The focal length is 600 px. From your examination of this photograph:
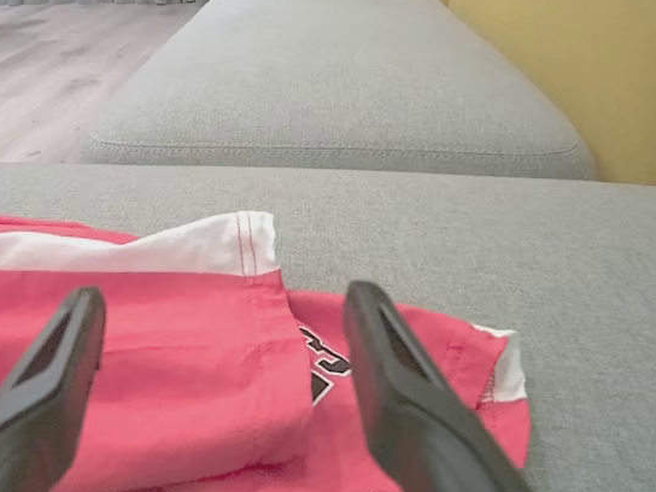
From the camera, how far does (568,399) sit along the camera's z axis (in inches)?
9.76

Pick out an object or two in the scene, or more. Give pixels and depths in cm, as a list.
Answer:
- cloth (227, 292): 24.7 cm

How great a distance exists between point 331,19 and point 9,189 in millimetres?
700

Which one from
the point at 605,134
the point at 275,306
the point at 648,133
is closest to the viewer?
the point at 275,306

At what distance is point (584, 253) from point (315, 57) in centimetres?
49.6

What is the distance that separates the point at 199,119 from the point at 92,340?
0.553 meters

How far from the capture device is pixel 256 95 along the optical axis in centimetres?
65.8

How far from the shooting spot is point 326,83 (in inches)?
26.92

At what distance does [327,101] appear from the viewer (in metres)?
0.651

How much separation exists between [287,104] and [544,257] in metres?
0.376

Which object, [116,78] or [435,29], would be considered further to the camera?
[116,78]

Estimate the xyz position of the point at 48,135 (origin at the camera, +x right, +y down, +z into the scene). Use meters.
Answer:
(-0.759, -0.305, 1.523)

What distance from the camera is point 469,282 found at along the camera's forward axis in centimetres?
31.2

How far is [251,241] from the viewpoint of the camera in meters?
0.258

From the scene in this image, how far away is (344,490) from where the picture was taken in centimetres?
17.8

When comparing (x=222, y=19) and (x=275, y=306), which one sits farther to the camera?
(x=222, y=19)

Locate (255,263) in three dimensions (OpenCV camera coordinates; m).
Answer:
(-0.032, 0.008, 0.257)

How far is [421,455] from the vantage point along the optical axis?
7.8cm
